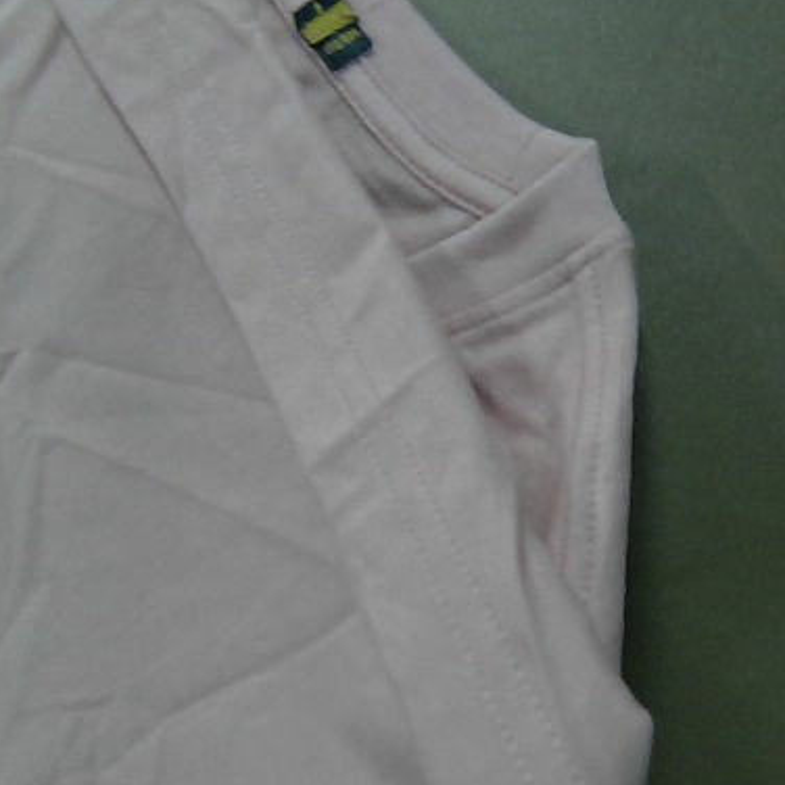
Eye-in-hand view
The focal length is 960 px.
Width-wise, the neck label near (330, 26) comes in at 0.5 inches.
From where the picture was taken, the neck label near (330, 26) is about 8.4 inches away.
